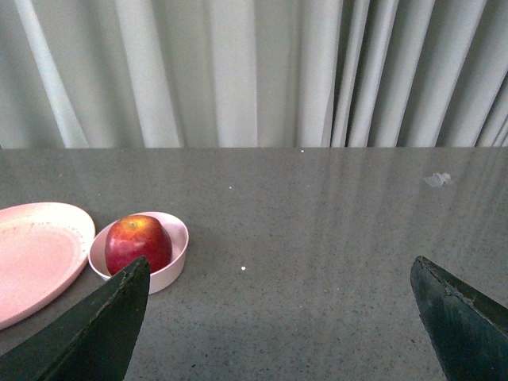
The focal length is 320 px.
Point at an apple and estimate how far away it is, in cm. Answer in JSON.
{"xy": [136, 236], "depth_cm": 36.0}
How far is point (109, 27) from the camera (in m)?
0.61
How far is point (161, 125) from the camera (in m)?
0.70
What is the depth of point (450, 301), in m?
0.08
